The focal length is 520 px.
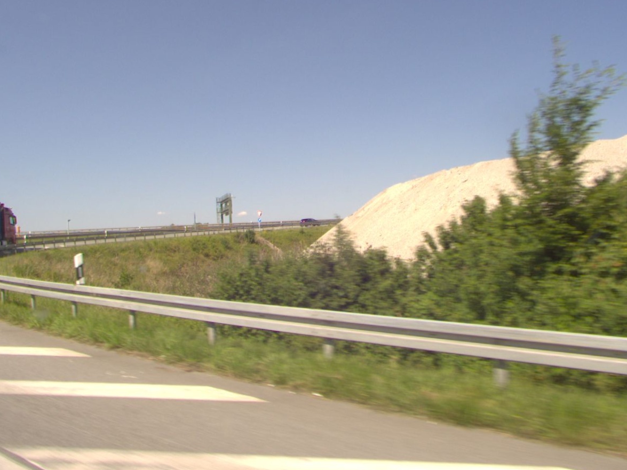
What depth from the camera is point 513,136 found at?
8582mm

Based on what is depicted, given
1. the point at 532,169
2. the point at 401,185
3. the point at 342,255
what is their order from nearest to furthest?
the point at 532,169, the point at 342,255, the point at 401,185

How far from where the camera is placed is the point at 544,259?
8.42 m

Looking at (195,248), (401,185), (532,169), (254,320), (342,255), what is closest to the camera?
(254,320)

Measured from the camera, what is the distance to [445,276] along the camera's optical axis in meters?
9.36

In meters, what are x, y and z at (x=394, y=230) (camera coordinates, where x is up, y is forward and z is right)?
(0.29, 37.33, 5.77)

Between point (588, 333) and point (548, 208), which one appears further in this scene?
point (548, 208)

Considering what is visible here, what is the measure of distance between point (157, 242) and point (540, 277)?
2322 inches

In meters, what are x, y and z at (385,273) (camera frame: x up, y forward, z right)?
(-0.66, 9.40, 1.28)

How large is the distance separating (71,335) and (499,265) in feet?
22.6

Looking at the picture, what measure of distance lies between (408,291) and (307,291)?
1841mm

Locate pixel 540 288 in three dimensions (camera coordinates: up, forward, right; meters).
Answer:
(-0.79, 8.10, 3.49)

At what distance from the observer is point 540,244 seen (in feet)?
27.2

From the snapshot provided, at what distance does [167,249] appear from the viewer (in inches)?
2511

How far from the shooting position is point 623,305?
6.89 metres

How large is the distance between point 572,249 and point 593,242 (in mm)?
314

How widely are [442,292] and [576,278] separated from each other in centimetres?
203

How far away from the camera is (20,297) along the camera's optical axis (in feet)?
46.3

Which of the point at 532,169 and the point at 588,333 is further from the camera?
the point at 532,169

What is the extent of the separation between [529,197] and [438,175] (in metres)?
34.1

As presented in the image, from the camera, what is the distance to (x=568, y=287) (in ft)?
22.8

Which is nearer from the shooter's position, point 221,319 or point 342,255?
point 221,319

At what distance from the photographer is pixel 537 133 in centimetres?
839
